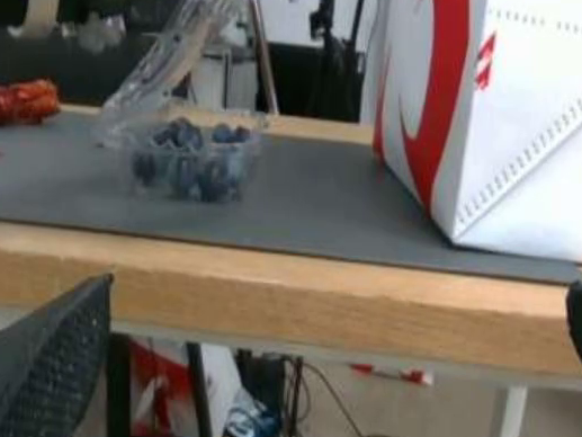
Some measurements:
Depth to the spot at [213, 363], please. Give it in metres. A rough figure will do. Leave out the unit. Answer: 1.30
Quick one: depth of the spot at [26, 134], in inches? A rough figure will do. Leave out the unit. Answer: 20
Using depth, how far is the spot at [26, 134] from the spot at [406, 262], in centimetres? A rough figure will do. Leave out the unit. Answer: 39
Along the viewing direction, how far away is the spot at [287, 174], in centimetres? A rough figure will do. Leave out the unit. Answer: 46
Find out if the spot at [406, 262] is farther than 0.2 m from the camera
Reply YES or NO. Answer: YES
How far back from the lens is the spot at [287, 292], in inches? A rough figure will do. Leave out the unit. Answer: 10
